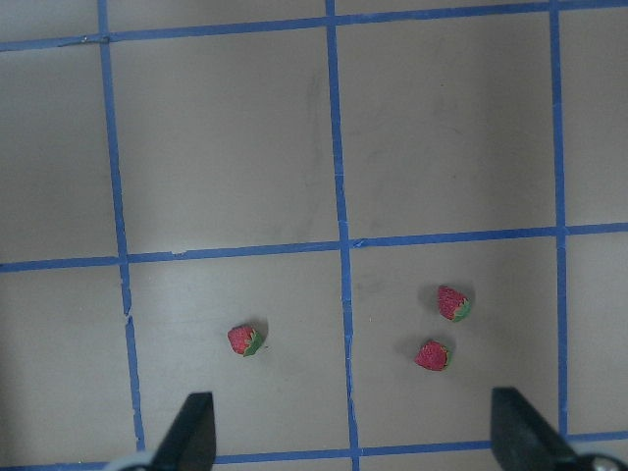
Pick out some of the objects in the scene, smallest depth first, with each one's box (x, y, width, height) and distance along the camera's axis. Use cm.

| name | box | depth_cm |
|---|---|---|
| red strawberry | [438, 286, 33, 36] | 47.4 |
| red strawberry | [228, 325, 35, 31] | 48.0 |
| red strawberry | [414, 340, 36, 31] | 48.1 |

